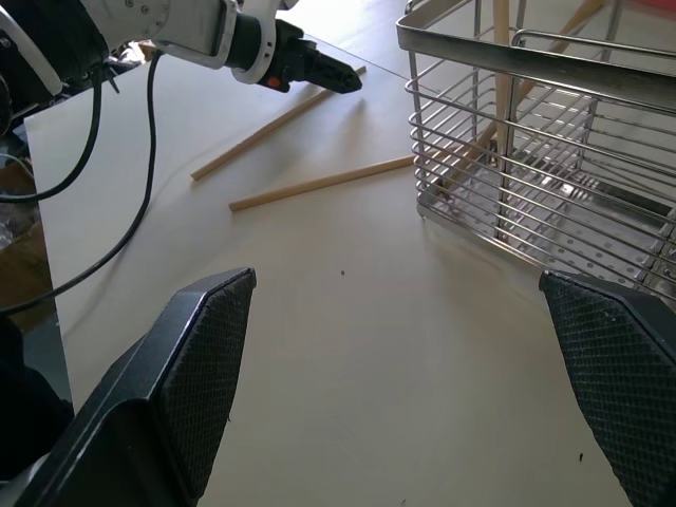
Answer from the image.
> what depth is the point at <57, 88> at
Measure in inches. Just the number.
10.7
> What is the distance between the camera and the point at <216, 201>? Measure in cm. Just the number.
38.4
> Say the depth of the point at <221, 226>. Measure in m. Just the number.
0.360
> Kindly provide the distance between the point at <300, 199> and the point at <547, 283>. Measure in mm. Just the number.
276
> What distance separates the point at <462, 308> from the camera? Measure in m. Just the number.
0.256
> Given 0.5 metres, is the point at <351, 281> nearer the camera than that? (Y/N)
Y
